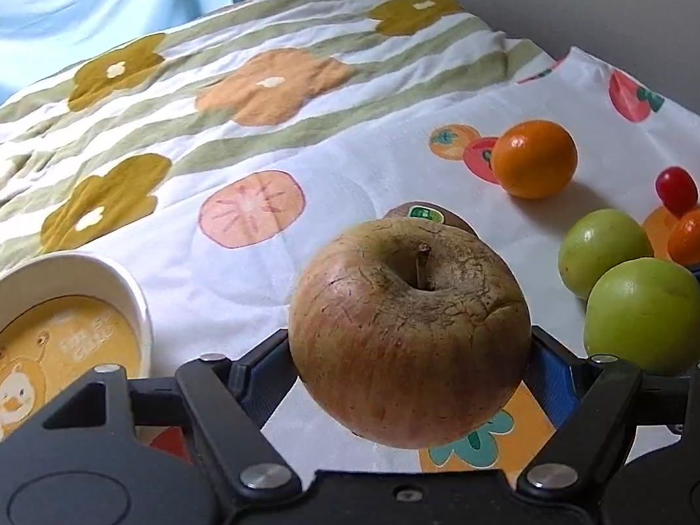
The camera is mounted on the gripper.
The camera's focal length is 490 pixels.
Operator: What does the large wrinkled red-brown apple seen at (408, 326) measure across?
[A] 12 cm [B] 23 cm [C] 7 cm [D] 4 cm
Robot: [C]
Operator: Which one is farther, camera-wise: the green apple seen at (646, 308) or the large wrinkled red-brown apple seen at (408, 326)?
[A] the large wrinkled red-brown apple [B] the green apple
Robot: [B]
